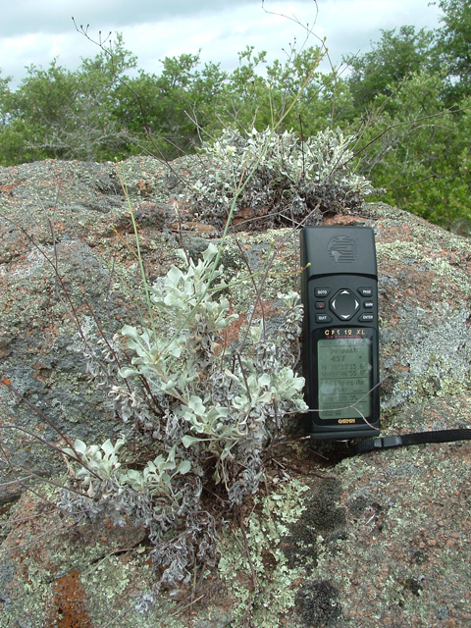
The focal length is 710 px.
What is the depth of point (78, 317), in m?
0.53
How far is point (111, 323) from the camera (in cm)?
53.1
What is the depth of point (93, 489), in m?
0.41
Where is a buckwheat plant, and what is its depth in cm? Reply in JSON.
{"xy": [189, 418], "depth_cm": 41.2}
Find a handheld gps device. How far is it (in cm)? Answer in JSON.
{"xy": [340, 332], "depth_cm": 52.0}
